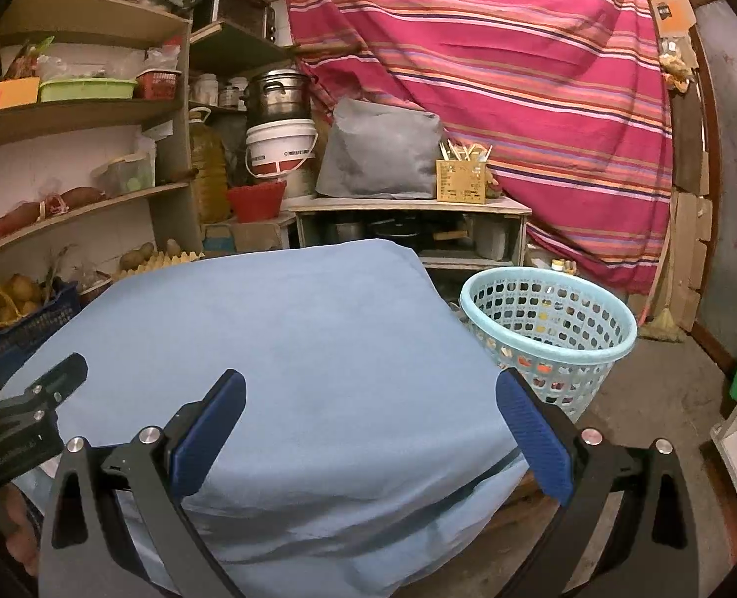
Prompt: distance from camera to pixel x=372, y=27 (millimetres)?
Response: approx. 928 millimetres

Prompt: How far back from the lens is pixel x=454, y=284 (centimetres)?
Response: approx. 123.5 centimetres

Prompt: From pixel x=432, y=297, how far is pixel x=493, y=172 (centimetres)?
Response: approx. 94.0 centimetres

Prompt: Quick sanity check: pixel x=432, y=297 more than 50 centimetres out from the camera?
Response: no

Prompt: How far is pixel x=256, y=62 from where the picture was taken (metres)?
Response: approx. 1.067 metres

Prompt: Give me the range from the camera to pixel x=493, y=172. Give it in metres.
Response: approx. 1.089 metres

